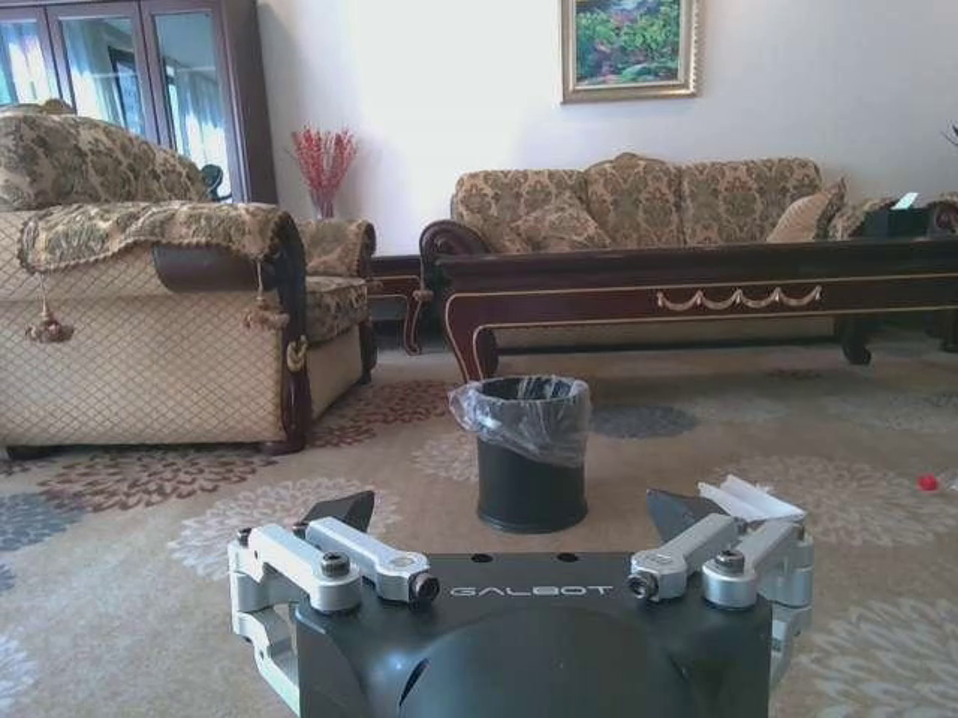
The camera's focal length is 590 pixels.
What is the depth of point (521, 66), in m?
3.513
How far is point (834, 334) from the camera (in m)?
2.812
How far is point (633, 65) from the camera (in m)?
3.475
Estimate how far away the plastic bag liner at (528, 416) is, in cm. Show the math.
Actual span ≈ 27.5 cm
Edge pixels: (451, 405), (589, 425)
Span in the image = √((589 - 451)² + (425 - 405)²) = 139 px
Distance = focal length × actual span / span in the image = 590 × 27.5 / 139 = 116.7 cm
